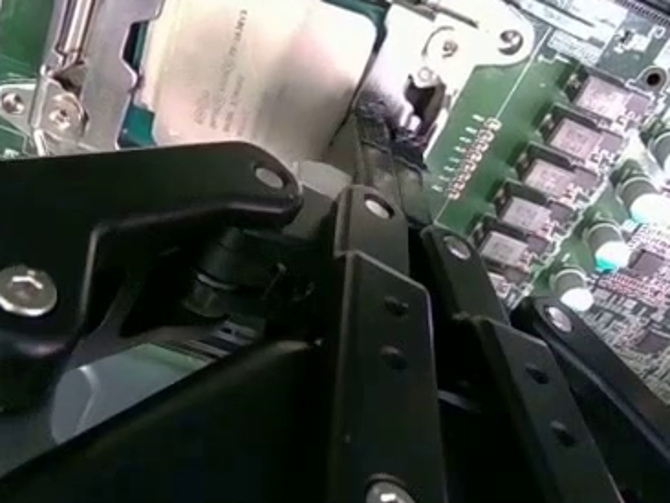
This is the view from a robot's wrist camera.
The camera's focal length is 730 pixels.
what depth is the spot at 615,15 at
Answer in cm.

about 14.4 cm

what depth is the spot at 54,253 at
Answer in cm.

about 7.7 cm

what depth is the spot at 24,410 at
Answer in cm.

about 7.2 cm

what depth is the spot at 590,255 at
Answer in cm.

about 17.8 cm

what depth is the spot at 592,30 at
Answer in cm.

about 14.6 cm

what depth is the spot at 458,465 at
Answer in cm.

about 8.4 cm

